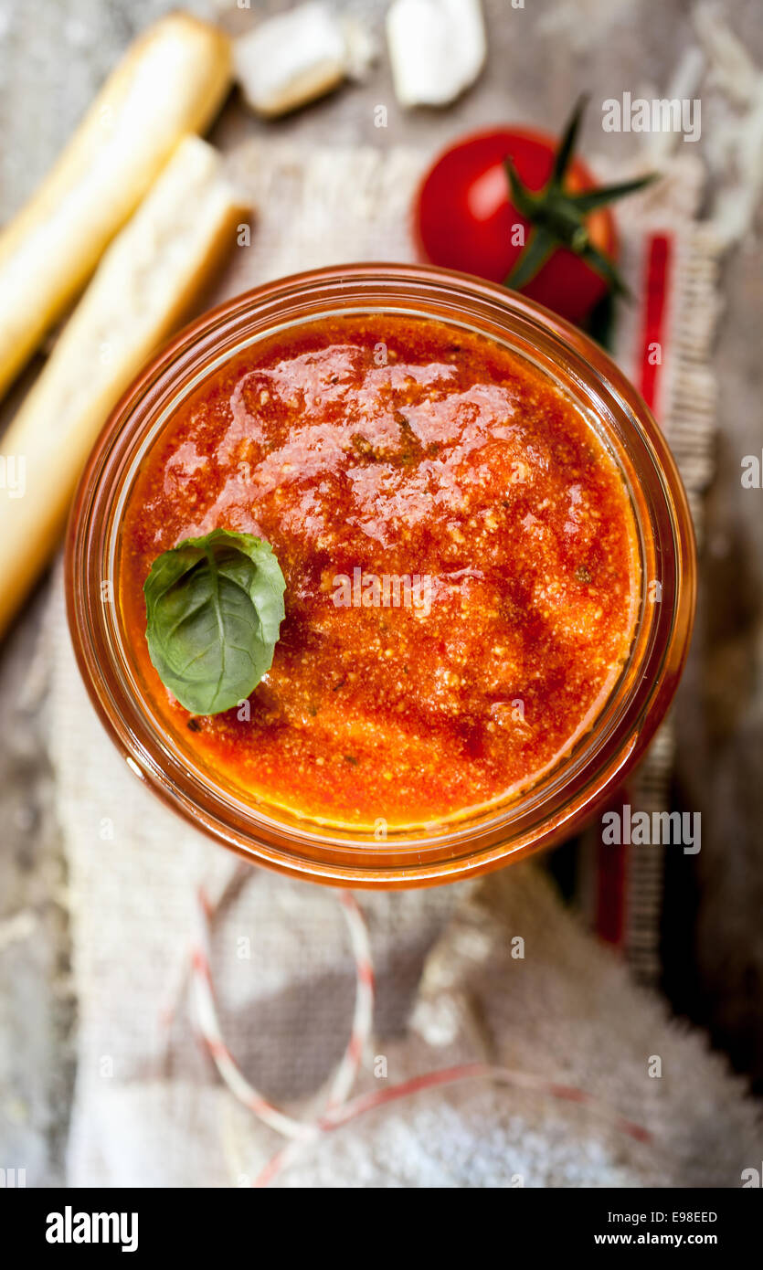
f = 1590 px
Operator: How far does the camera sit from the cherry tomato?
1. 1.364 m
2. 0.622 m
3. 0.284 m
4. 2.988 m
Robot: 3
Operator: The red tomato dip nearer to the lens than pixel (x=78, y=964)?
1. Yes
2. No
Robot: 1
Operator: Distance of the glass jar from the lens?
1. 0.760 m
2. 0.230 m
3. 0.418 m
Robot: 2
